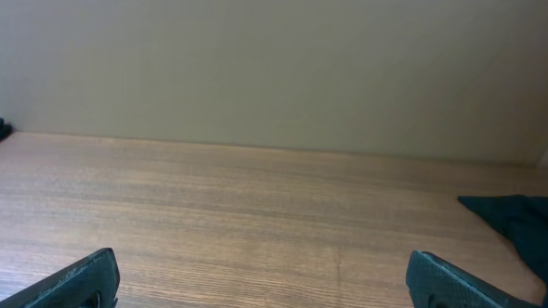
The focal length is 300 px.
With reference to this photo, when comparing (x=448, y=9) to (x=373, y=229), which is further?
(x=448, y=9)

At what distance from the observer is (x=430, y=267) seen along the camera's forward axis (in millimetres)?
84

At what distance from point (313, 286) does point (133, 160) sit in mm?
415

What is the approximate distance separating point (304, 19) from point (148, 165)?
0.38 metres

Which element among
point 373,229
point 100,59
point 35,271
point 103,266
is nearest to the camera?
point 103,266

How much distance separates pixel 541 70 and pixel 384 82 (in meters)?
0.27

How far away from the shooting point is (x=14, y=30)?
0.56 m

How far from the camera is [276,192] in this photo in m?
0.49

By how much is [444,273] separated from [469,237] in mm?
400

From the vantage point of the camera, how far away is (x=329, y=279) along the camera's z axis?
0.33 metres

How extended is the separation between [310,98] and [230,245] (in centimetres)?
32.7

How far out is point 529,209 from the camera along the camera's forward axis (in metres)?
0.44

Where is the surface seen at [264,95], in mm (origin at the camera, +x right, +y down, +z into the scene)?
(-19, -114, 584)

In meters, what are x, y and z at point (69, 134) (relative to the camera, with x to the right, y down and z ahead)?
(-0.457, -0.045, 0.660)

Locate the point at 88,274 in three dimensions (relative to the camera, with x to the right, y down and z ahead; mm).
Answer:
(-49, 32, 77)

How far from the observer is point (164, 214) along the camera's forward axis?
420 millimetres

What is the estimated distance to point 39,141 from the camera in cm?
62.1

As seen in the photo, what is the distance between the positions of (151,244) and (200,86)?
1.074 ft

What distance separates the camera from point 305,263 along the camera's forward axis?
1.146 ft

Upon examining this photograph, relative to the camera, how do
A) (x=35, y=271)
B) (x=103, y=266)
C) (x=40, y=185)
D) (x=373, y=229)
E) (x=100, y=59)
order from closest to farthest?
(x=103, y=266) → (x=35, y=271) → (x=373, y=229) → (x=40, y=185) → (x=100, y=59)

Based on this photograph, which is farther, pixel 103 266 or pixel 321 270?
pixel 321 270

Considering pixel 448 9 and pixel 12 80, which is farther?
pixel 12 80

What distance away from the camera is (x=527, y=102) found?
0.56m
